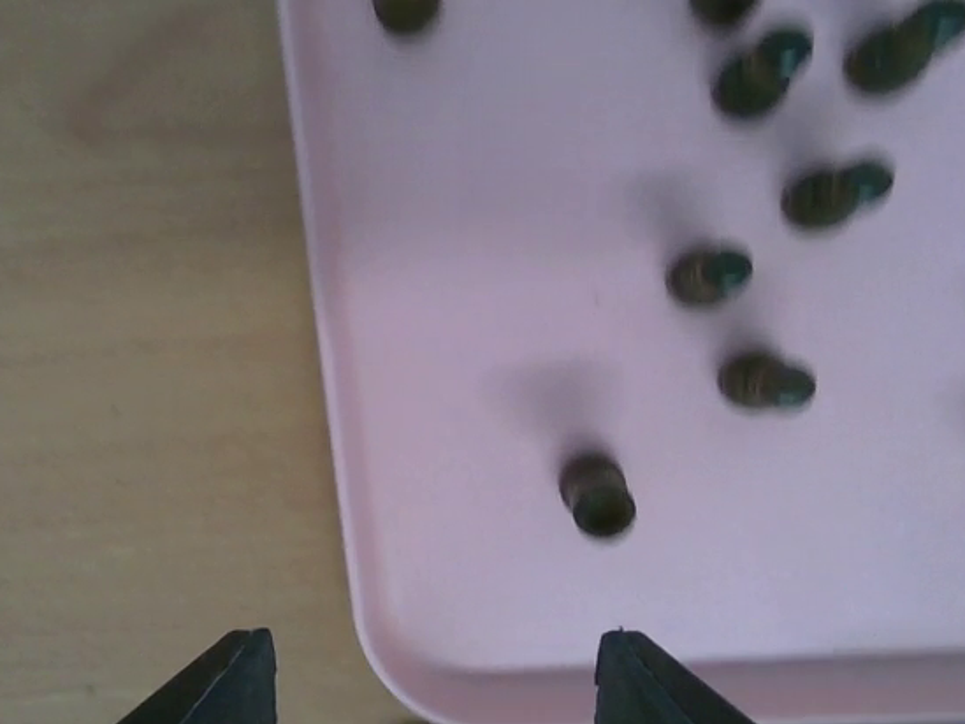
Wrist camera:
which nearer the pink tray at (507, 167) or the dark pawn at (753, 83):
dark pawn
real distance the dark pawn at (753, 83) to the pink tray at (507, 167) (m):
0.057
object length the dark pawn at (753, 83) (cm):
2.4
